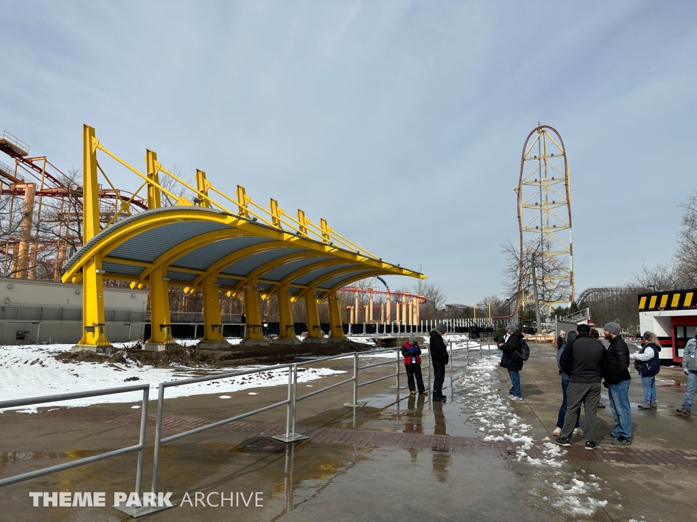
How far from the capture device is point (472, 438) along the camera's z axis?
6625 mm

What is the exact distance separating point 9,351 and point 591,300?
7978 centimetres

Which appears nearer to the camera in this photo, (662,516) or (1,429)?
(662,516)

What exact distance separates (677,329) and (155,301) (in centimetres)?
2191

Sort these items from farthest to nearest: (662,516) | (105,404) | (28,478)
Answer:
(105,404) → (662,516) → (28,478)

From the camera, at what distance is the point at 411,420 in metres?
7.90

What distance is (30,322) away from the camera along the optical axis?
22.7 meters

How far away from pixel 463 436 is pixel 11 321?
23.2 m

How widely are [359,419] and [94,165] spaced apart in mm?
16159

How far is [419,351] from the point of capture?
34.8 feet

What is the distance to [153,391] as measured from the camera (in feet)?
34.7

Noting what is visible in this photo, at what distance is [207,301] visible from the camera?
22.6m

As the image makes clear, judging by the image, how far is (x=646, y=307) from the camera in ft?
67.9

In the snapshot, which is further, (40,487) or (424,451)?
(424,451)

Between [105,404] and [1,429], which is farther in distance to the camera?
[105,404]

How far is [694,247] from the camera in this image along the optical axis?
3322cm

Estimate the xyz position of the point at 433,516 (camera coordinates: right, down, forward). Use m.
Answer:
(0.70, 2.10, 3.83)

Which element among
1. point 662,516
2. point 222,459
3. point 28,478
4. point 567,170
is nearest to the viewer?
point 28,478

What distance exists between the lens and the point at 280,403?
20.5 ft

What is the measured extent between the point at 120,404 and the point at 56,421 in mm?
1629

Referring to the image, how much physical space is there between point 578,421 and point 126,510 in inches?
260

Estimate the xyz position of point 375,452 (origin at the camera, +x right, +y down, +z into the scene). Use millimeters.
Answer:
(338, 2410, 5848)

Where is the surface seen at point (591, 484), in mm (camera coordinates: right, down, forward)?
(2449, 2256, 4691)
